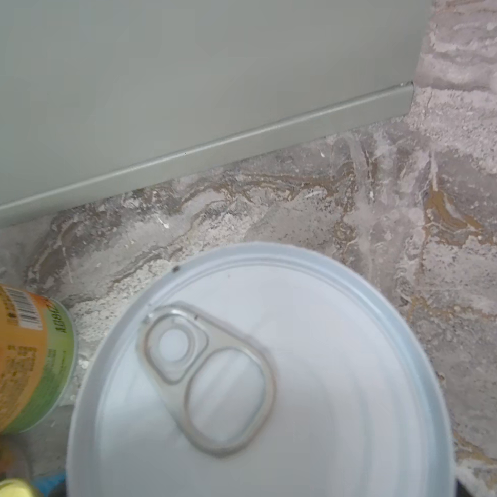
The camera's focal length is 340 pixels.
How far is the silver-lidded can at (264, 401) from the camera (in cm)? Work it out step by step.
True size ≈ 7.3 cm
Opposite edges: (78, 401), (443, 401)
Apparent size = 443 - 78 = 365 px
Distance from the camera = focal length * true size / apparent size = 340 * 7.3 / 365 = 6.8 cm
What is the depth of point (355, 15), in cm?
14.1
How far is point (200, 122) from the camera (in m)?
0.185
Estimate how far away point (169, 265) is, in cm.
20.6
